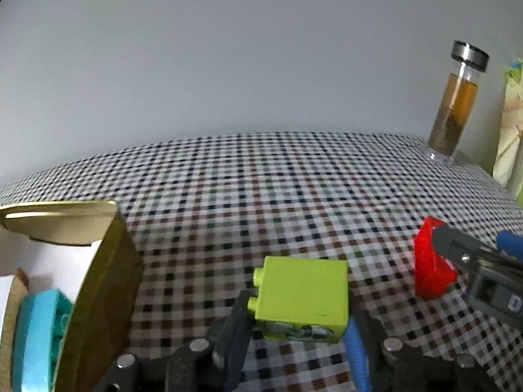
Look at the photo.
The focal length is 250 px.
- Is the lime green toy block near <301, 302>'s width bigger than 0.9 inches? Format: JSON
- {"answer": true}
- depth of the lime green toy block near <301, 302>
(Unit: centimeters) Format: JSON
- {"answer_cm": 10.2}
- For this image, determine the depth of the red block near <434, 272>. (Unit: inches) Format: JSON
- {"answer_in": 5.9}
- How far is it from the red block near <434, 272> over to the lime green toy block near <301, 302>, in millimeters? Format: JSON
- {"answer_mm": 103}
